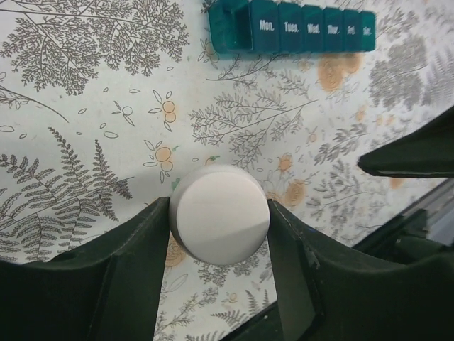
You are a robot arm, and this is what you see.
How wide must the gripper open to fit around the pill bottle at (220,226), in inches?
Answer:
1.7 inches
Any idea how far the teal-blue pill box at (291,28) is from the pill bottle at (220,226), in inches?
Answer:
7.8 inches
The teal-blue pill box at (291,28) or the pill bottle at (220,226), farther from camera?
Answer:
The teal-blue pill box
